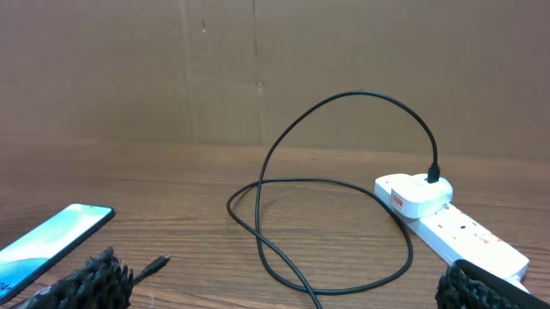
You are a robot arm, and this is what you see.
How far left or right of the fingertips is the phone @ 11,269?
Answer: Close to 11.9 inches left.
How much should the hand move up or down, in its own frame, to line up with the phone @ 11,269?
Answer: Move 7.1 inches down.
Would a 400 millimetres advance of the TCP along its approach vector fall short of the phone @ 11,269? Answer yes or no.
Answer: no
